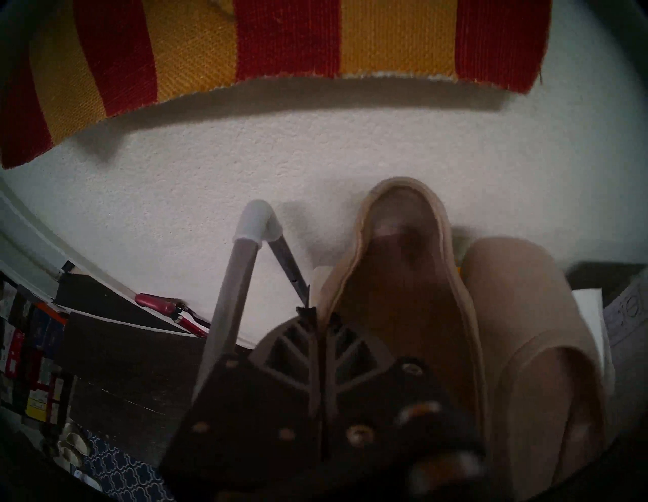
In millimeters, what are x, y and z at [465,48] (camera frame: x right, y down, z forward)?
(63, -88, 89)

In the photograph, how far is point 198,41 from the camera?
0.099 meters

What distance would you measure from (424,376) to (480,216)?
0.177 meters

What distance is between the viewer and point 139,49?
10.0 centimetres

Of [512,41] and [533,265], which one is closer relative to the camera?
[512,41]

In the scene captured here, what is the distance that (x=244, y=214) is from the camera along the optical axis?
0.450 ft

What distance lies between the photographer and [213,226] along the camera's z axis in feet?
0.828

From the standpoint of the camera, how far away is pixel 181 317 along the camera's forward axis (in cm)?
50.2

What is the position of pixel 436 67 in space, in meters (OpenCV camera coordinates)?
(0.050, -0.080, 0.095)

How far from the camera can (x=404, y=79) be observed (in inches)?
4.78

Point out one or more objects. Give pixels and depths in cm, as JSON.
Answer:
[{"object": "striped wall hanging", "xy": [280, 38], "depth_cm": 9.7}]

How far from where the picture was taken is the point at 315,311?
0.409 ft

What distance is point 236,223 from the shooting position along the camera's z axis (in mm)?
244

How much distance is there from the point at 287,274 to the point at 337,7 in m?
0.179

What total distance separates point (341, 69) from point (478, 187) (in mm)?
136

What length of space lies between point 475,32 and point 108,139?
25.2 cm

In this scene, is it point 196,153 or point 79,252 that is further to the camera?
point 79,252
